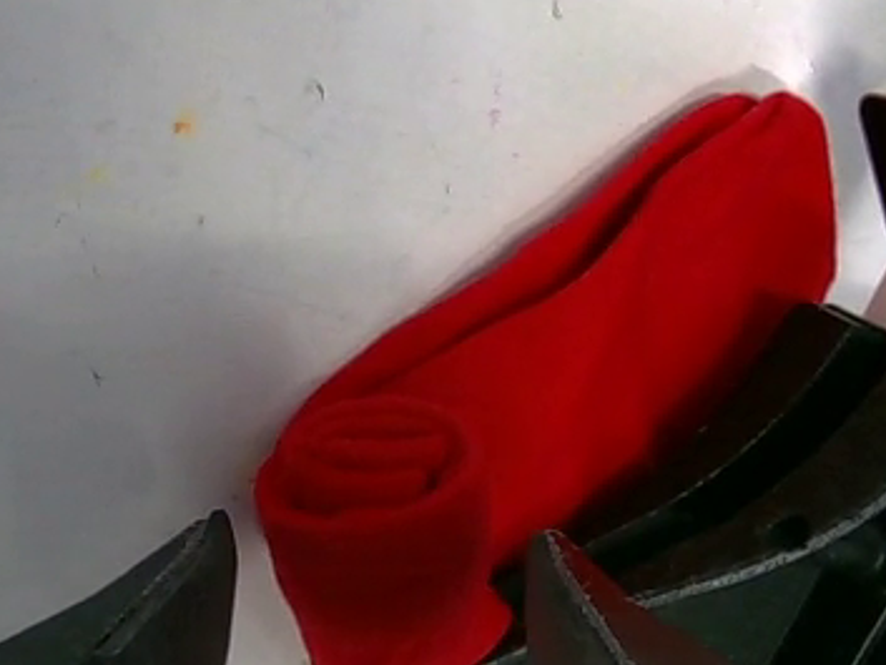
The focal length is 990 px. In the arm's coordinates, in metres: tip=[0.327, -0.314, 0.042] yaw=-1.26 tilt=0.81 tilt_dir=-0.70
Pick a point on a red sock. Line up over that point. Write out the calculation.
Red sock: pixel (513, 400)
Where the gripper would land: (361, 534)
Gap right in the picture ≈ 0.047 m
Gap up in the picture ≈ 0.003 m
Picture right, in the arm's axes = (cos(yaw), sin(yaw)) = (cos(-1.26), sin(-1.26)) = (0.306, -0.952)
Picture up, in the arm's axes = (-sin(yaw), cos(yaw)) = (0.952, 0.306)
Move = gap right * picture right + gap up * picture up = 0.047 * (0.306, -0.952) + 0.003 * (0.952, 0.306) = (0.017, -0.044) m
New position = tip + move = (0.327, -0.314) + (0.017, -0.044) = (0.344, -0.358) m
Length of the move = sqrt(0.017^2 + (-0.044)^2) = 0.047 m
Lined up to begin with (within 0.02 m)? 0.047 >= 0.02, so no
